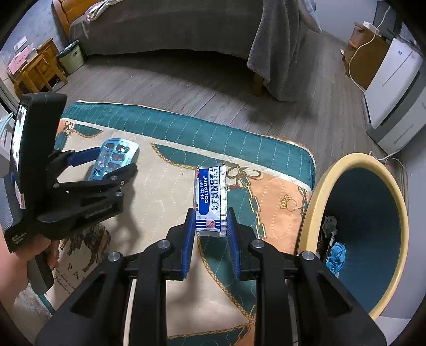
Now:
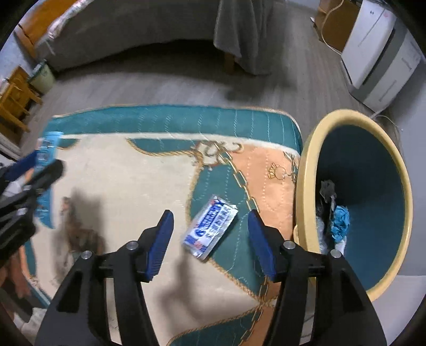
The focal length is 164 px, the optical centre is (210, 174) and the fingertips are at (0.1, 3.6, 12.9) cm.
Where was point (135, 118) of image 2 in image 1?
[162, 125]
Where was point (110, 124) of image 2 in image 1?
[136, 124]
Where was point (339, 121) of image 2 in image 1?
[353, 164]
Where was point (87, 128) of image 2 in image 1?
[111, 121]
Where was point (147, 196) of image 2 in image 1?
[163, 202]
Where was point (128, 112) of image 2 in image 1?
[155, 116]
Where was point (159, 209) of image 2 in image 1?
[172, 218]
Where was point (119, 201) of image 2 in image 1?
[134, 203]
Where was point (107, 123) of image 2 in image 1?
[133, 122]
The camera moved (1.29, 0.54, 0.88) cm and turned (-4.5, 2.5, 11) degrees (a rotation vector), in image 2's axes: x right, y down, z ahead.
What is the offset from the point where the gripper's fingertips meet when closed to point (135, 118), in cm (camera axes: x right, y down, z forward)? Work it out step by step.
Match in image 1: (162, 125)
Lens distortion: too large to triangulate
Estimated depth ≈ 18.7 cm
Right of the camera ≈ -9.8 cm
Down from the camera ≈ -7.2 cm
From the fingertips = (right, down, depth) - fingertips = (-9.8, -7.2, 18.7) - (0.1, 3.6, 12.9) = (-9.9, -10.8, 5.8) cm
Would closing now pinch that exact spot? no
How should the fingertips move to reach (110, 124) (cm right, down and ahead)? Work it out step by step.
Match in image 1: (136, 124)
Lens distortion: too large to triangulate
Estimated depth ≈ 19.1 cm
Right of the camera ≈ -14.1 cm
Down from the camera ≈ -7.0 cm
From the fingertips = (right, down, depth) - fingertips = (-14.1, -7.0, 19.1) - (0.1, 3.6, 12.9) = (-14.2, -10.6, 6.2) cm
Would closing now pinch that exact spot? no
